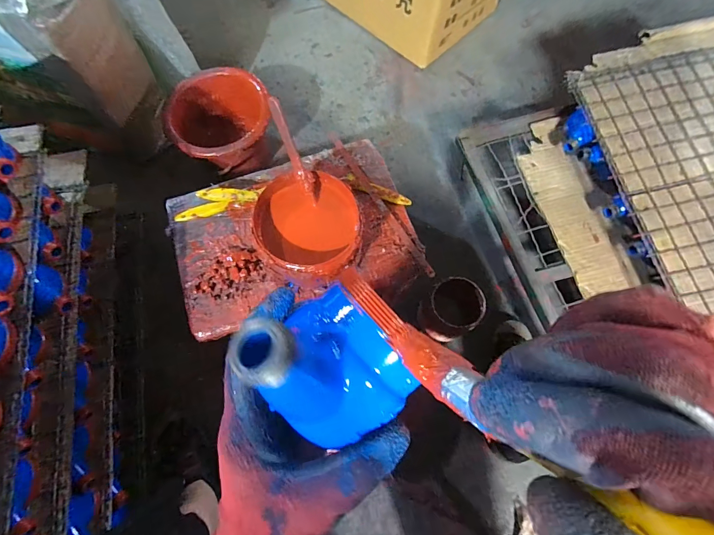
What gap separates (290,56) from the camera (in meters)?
1.00

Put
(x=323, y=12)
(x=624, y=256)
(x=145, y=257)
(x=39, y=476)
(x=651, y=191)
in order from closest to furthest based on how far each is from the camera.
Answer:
(x=39, y=476) < (x=651, y=191) < (x=624, y=256) < (x=145, y=257) < (x=323, y=12)

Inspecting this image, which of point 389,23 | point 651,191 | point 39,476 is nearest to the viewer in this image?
point 39,476

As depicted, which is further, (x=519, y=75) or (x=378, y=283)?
(x=519, y=75)

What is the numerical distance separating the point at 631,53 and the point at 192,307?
916mm

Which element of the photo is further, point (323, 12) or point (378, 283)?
point (323, 12)

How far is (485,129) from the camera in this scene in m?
0.78

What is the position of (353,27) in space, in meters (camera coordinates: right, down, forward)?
(-0.014, -0.675, 1.024)

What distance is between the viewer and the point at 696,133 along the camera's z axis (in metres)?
0.68

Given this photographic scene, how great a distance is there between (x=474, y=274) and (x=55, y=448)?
2.564 feet

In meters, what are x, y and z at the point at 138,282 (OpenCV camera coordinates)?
(-0.479, 0.032, 0.773)

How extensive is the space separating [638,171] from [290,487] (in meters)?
0.76

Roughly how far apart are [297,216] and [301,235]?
0.03 m

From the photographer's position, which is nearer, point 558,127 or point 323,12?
point 558,127

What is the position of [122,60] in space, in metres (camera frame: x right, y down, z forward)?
(-0.460, -0.406, 0.687)

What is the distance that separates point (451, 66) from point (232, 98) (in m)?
0.59

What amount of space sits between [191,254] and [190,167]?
441mm

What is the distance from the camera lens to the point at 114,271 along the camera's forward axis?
2.357 ft

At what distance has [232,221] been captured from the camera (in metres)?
0.63

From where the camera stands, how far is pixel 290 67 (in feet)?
3.20

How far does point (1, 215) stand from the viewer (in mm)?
455

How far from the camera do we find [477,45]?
102.2 cm

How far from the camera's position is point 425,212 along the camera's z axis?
855mm
